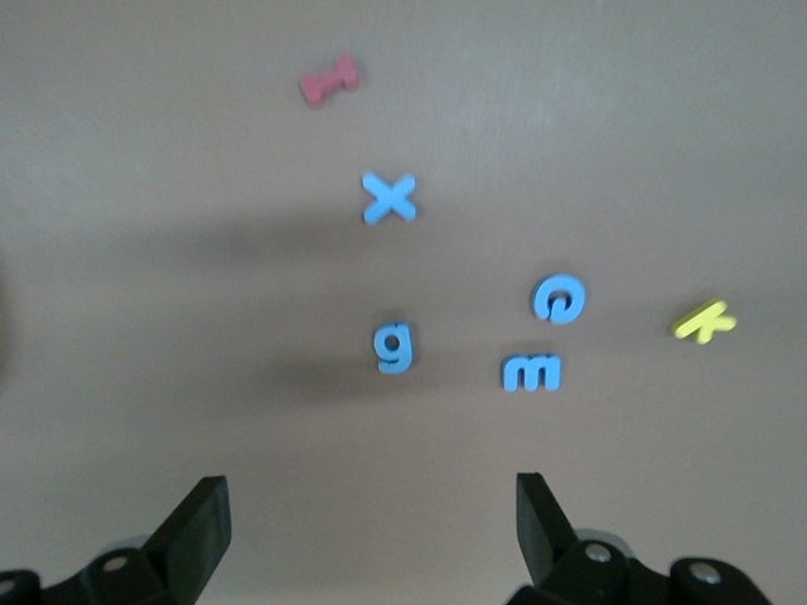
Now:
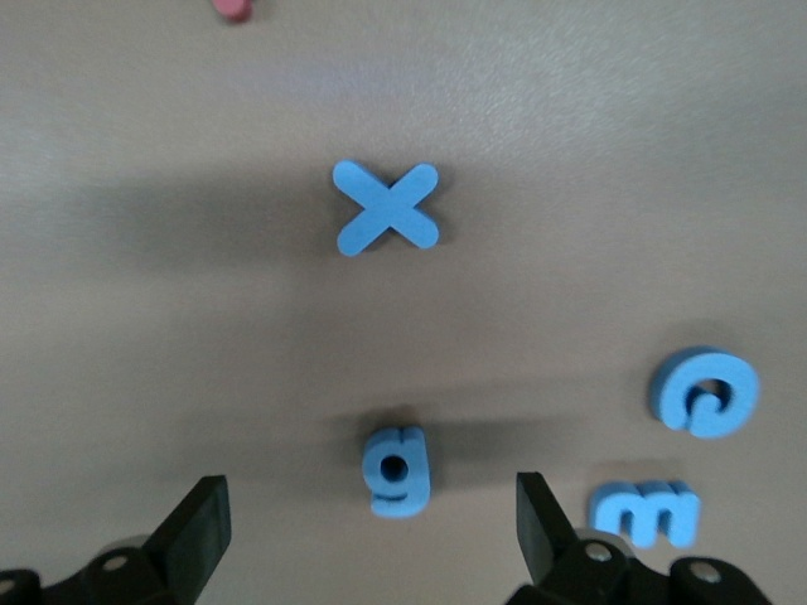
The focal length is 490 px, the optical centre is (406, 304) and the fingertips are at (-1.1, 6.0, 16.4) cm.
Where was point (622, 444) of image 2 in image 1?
[517, 330]
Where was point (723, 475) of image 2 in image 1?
[573, 347]
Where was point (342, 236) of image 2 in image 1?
[365, 214]
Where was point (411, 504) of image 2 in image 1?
[401, 365]
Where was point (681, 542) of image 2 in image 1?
[552, 386]
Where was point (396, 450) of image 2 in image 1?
[393, 332]
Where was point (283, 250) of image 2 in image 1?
[333, 221]
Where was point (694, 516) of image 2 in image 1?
[558, 370]
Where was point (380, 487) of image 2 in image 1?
[384, 354]
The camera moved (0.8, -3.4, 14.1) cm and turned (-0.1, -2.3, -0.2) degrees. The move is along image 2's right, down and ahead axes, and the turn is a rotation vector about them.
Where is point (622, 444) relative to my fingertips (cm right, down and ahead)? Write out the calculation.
In image 1: (517, 330)
Lens distortion: small
With the camera's turn undone = (517, 330) rotated by (0.1, 2.3, 0.2) degrees = (538, 330)
Shift in y = 330 - 444 = -114 px
Pixels from centre = 330 - 304 = 26 px
Depth = (focal length · move down - pixels from centre · move ahead) / shift = (490 · (-3.4) - 26 · 14.1) / (-114) = (-1666 - 366.6) / (-114) = -2032.6 / (-114) = 17.8 cm
Right of the camera = (x - centre x) · depth / focal length = (622 - 406) · 17.8 / 490 = 7.8 cm
Down from the camera = (y - centre y) · depth / focal length = (444 - 304) · 17.8 / 490 = 5.1 cm
Offset = (right, down, depth) - fingertips = (7.8, 5.1, 17.8) - (-1.1, 6.0, 16.4) = (8.9, -0.9, 1.4) cm
Between the fingers? no
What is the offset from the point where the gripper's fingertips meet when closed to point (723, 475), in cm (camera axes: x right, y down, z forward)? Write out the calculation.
In image 1: (573, 347)
Lens distortion: small
With the camera's turn undone = (573, 347) rotated by (0.1, 2.3, 0.2) degrees = (595, 347)
Shift in x = 595 - 723 = -128 px
Pixels from centre = 595 - 406 = 189 px
Depth = (focal length · move right - pixels from centre · move ahead) / shift = (490 · 0.8 - 189 · 14.1) / (-128) = (392 - 2664.9) / (-128) = -2272.9 / (-128) = 17.8 cm
Right of the camera ≈ 11.7 cm
Down from the camera ≈ 6.3 cm
Offset = (right, down, depth) - fingertips = (11.7, 6.3, 17.8) - (-1.1, 6.0, 16.4) = (12.8, 0.3, 1.4) cm
Between the fingers? no
